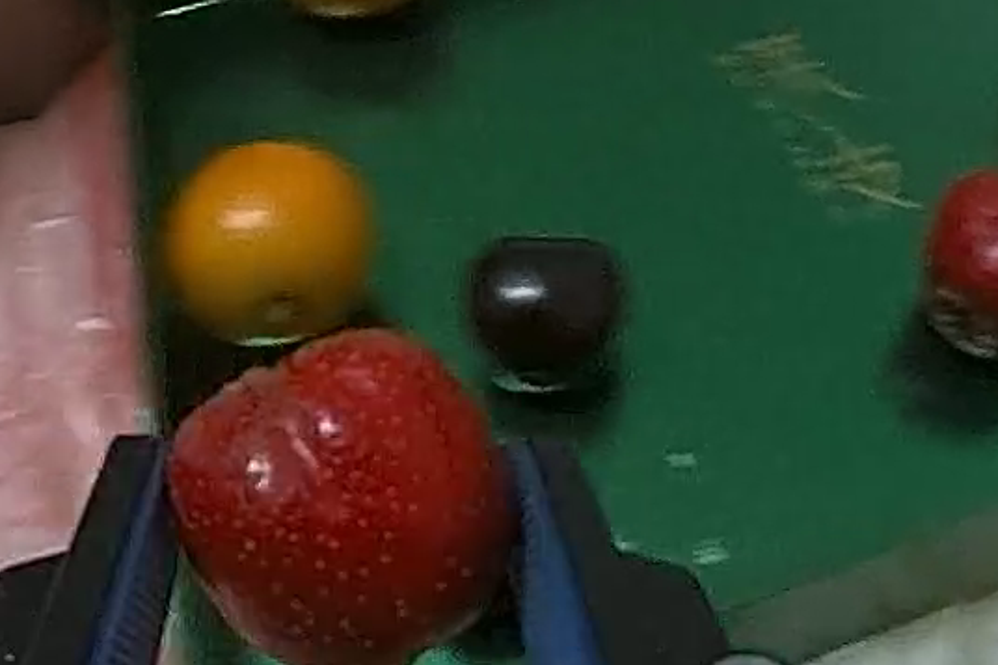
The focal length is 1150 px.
Input: If this photo were mirrored left to right, would the part of the green tray near (719, 32) end up on the left half?
(a) yes
(b) no
Output: a
Input: In a 1x2 grid whose cells are indexed by increasing x, which cell contains the big strawberry near (347, 518), column 1 or column 0?
(a) column 1
(b) column 0
Output: b
